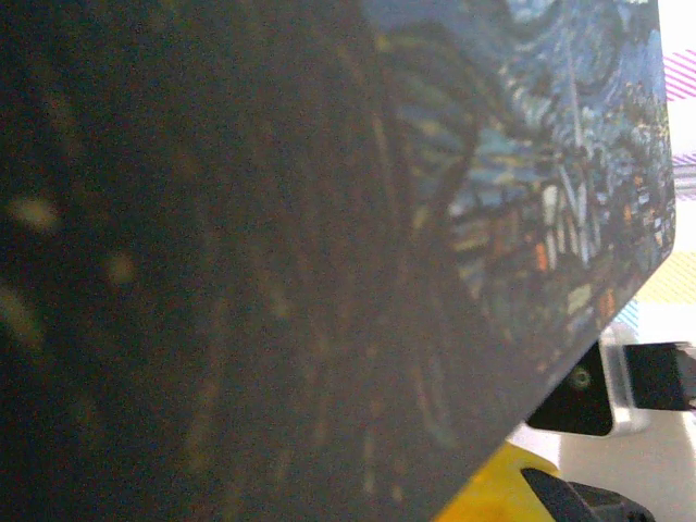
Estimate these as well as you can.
As far as I can tell, the point at <257, 86> is 3.6cm from the camera.
The scene depth at the point at <432, 103> is 4.7cm.
From the lens, the point at <669, 63> is about 52.0cm away.
The segment joining the point at <257, 86> and the point at <420, 114> has a length of 1.9cm.
The distance between the camera and the point at <420, 114> comes out to 4.6cm.
With the point at <493, 90> set to zero depth, the point at <614, 364> sits at 9.8cm.
The Euclidean distance from the point at <432, 103> to the point at <493, 90> measures 1.1cm.
The point at <522, 86> lies at roughly 5.7cm from the camera.
